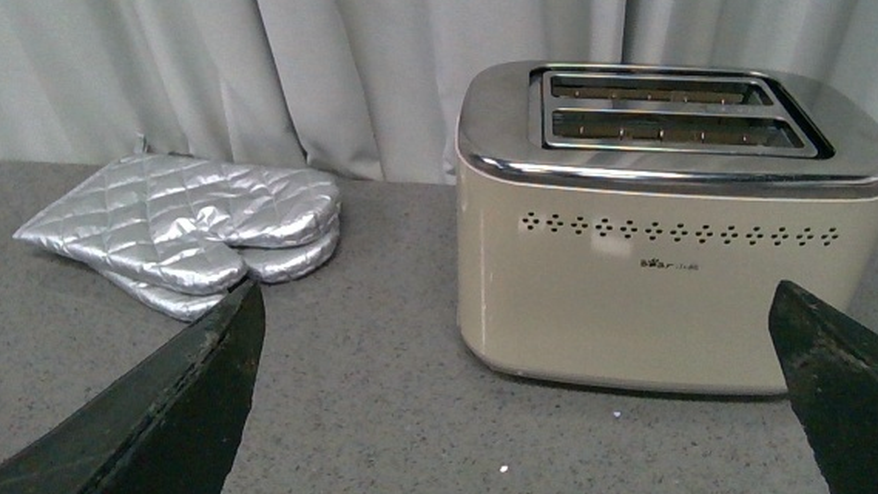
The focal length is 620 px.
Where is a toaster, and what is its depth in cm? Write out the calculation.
Location: (672, 227)
Edges: (458, 221), (876, 238)
Size in pixels = sqrt((876 - 458)**2 + (238 - 221)**2) = 418 px
Physical size ~ 23.1 cm
Depth = focal length * physical size / size in pixels = 620 * 23.1 / 418 = 34.3 cm
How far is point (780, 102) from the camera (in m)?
0.385
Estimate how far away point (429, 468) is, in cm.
36.6
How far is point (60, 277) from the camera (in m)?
0.515
